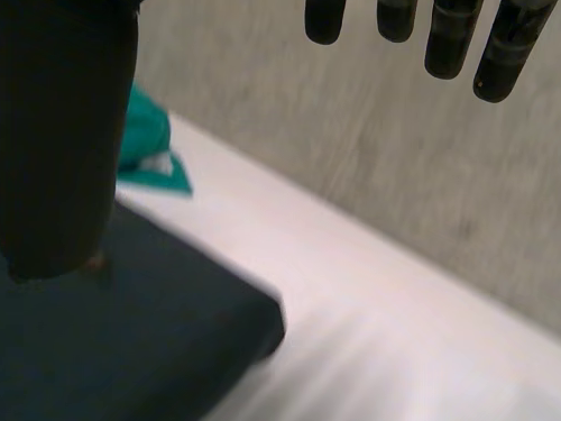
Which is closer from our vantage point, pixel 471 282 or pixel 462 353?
pixel 462 353

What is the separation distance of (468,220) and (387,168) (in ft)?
0.449

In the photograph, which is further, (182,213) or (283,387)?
(182,213)

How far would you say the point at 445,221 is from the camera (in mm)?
620

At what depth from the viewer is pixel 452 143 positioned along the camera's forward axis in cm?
59.9

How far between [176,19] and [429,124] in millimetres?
503

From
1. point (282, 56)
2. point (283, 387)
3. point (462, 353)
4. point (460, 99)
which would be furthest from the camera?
point (282, 56)

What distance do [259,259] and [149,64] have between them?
575 mm

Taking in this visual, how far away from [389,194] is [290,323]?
343 millimetres

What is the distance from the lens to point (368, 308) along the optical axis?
44.9cm

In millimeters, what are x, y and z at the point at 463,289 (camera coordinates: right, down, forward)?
(255, 109, 602)

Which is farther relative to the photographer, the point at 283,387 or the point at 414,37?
the point at 414,37

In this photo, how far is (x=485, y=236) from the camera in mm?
596

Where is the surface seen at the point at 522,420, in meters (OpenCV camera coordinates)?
(0.208, 0.181, 0.370)

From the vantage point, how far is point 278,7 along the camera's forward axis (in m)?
0.704

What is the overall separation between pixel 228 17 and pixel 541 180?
0.557 meters

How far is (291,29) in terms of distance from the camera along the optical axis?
0.699 meters

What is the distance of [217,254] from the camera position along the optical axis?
43.4 centimetres

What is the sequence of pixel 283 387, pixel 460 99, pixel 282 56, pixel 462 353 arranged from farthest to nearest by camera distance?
pixel 282 56 → pixel 460 99 → pixel 462 353 → pixel 283 387

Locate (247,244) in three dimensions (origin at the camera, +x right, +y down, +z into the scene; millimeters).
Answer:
(-35, 36, 476)

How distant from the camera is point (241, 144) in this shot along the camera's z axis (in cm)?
78.0

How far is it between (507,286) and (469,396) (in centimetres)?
26.8

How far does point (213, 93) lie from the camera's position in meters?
0.796
